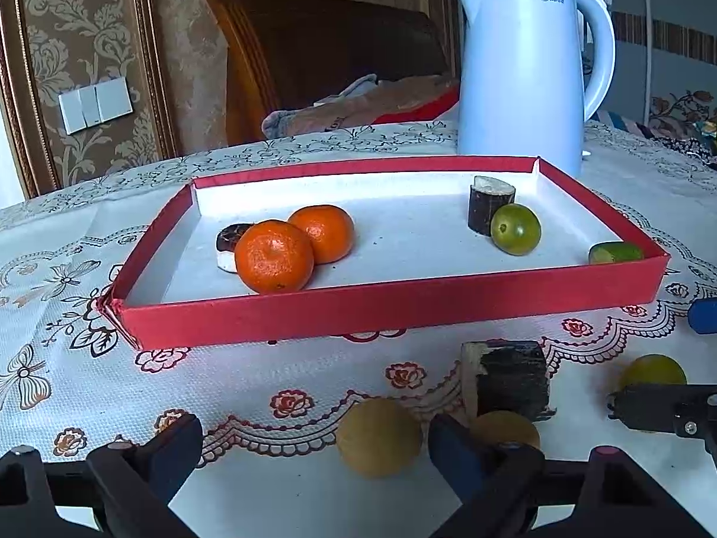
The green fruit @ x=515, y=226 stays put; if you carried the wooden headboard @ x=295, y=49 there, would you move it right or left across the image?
Right
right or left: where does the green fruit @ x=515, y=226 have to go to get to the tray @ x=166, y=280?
Left
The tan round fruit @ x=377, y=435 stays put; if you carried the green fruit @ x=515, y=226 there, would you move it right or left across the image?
Left
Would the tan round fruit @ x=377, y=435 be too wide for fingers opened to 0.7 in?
Yes
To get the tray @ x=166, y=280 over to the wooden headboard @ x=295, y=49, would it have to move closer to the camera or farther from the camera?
Farther
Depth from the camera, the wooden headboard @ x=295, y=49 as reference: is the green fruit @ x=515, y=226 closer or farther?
Closer
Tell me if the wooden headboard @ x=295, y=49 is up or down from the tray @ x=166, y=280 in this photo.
Up
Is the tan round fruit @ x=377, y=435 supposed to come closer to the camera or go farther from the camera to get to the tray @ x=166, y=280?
Farther
